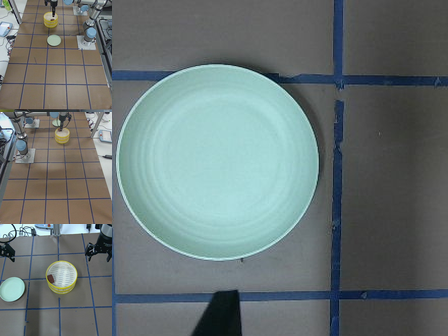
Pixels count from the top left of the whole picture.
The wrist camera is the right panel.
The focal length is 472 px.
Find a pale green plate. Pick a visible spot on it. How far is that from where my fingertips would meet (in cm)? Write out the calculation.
Where the fingertips would meet: pixel (381, 301), depth ≈ 16.0 cm
Pale green plate: pixel (217, 163), depth ≈ 50.1 cm
Ahead = object depth - fingertip depth = 50.1 - 16.0 = 34.1 cm
Right of the fingertips ≈ -14.8 cm
Down from the fingertips ≈ -2.4 cm
Total distance = √(ahead² + right² + down²) = √(34.1² + (-14.8)² + (-2.4)²) = 37.3 cm
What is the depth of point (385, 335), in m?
0.541
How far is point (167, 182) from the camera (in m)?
0.497
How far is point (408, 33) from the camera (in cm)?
50.6
